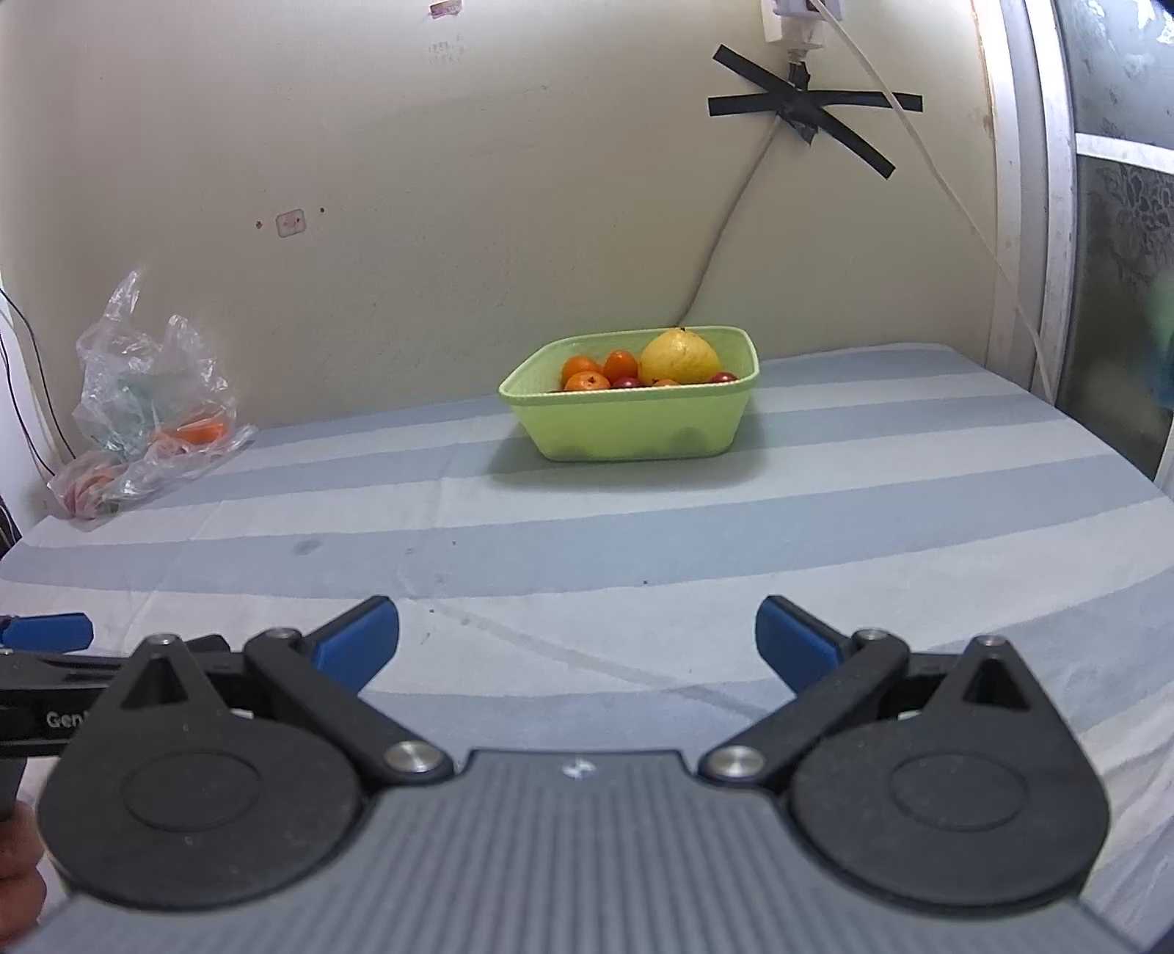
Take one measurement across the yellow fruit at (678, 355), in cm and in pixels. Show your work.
True span: about 6.1 cm
Edges: (640, 357), (717, 354)
Apparent span = sqrt((717 - 640)^2 + (357 - 354)^2) = 77 px
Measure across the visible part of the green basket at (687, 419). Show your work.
True span: about 15.8 cm
Edges: (507, 403), (752, 388)
Apparent span = sqrt((752 - 507)^2 + (403 - 388)^2) = 245 px
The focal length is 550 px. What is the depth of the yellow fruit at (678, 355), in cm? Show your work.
Depth = focal length * true span / apparent span = 550 * 6.1 / 77 = 43.6 cm
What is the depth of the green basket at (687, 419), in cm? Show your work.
Depth = focal length * true span / apparent span = 550 * 15.8 / 245 = 35.5 cm
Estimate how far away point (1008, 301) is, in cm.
46.6
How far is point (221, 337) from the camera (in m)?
0.532
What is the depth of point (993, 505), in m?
0.256
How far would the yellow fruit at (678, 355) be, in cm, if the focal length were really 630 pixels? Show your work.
Depth = focal length * true span / apparent span = 630 * 6.1 / 77 = 49.9 cm
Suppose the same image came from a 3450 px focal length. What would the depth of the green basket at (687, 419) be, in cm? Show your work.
Depth = focal length * true span / apparent span = 3450 * 15.8 / 245 = 222.5 cm
